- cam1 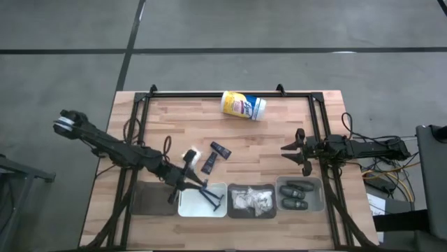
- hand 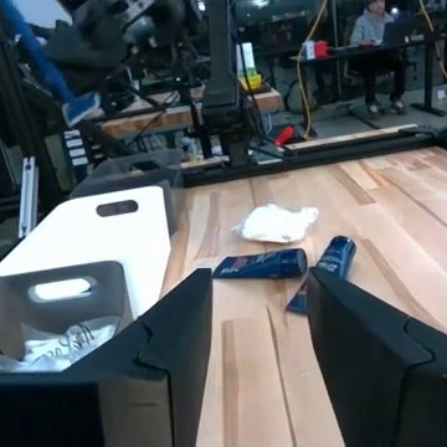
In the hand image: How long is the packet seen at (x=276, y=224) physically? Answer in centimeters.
It's 8.7 centimetres long.

